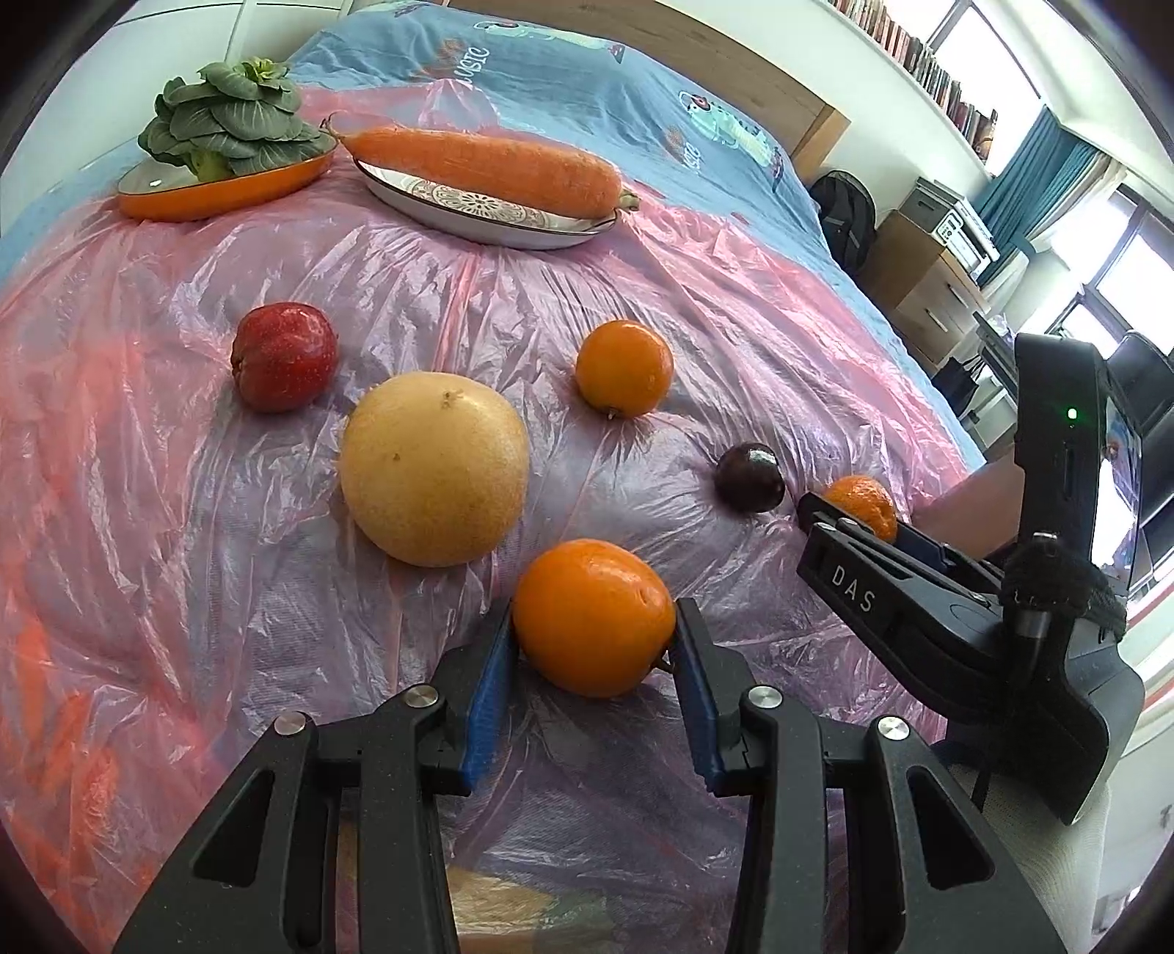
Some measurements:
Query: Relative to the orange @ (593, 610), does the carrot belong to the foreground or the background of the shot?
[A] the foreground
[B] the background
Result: [B] the background
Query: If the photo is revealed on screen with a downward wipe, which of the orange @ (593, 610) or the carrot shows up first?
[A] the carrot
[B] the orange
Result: [A] the carrot
